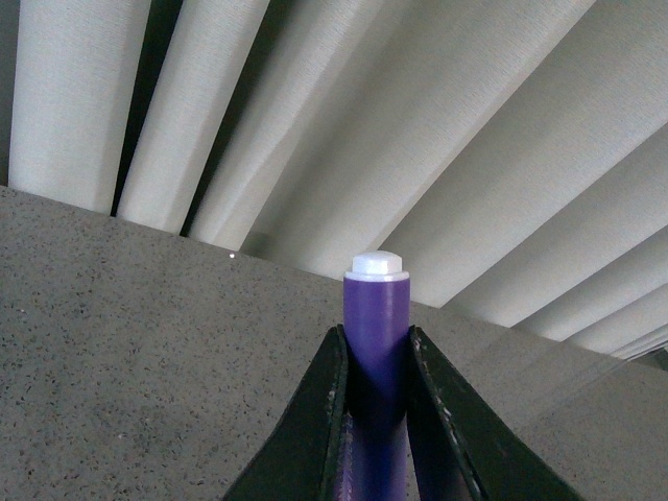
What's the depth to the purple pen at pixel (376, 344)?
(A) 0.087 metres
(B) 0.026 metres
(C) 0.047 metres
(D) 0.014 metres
A
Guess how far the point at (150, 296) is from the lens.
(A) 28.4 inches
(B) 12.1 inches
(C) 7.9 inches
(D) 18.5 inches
B
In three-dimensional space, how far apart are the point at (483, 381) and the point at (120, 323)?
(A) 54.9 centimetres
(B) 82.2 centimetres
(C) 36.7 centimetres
C
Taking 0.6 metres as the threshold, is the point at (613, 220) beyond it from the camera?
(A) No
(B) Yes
A
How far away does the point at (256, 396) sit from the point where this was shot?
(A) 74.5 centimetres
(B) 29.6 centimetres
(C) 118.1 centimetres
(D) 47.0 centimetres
B
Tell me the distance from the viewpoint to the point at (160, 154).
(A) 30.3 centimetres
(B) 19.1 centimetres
A
